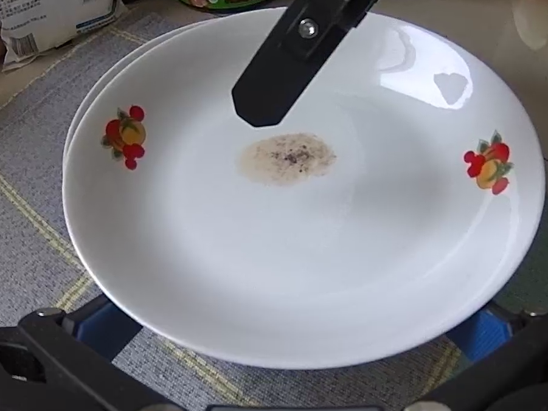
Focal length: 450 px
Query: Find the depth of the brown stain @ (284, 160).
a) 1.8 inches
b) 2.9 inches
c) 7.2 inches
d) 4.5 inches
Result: c)
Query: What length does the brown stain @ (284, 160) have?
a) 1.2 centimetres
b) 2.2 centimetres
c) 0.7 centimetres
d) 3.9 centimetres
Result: d)
